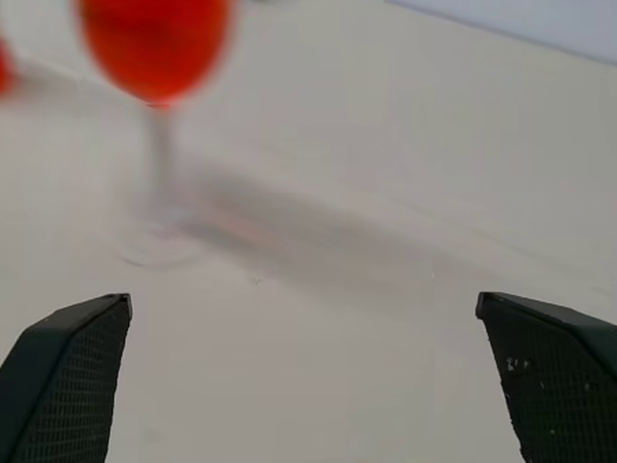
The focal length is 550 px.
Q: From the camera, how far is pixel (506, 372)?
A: roughly 3.8 in
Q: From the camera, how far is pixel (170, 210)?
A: roughly 12.4 in
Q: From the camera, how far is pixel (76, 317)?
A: roughly 3.1 in
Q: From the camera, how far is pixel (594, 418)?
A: roughly 2.9 in
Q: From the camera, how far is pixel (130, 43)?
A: roughly 8.5 in
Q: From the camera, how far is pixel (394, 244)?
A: roughly 12.7 in
